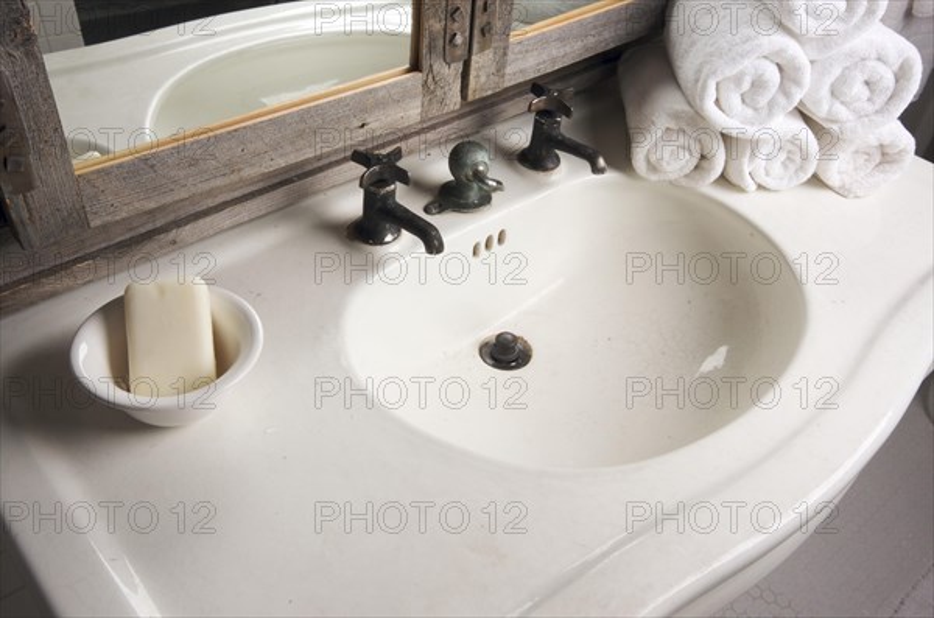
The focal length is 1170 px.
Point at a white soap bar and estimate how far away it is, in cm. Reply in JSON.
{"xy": [168, 337], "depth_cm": 80.8}
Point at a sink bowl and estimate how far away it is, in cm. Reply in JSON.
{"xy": [589, 324], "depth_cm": 106.9}
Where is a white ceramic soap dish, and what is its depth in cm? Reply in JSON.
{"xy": [178, 405], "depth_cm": 77.3}
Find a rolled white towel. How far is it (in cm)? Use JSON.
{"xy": [667, 123], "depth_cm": 104.4}
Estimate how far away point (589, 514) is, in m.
0.783
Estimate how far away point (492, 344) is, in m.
1.046
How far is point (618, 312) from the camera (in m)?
1.079
